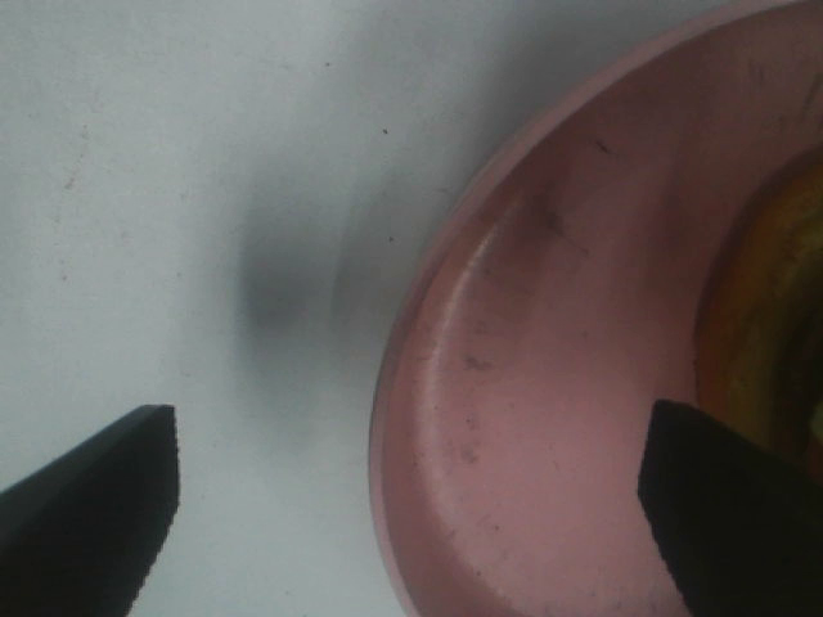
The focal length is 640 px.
| TCP correction for the burger at x=772, y=323 (m; count right and down as positive) | [0.083, -0.011] |
| fingertip-to-round pink plate at x=540, y=387 distance (m) | 0.046 |
| tool tip to the burger at x=772, y=323 along axis (m) | 0.032 |
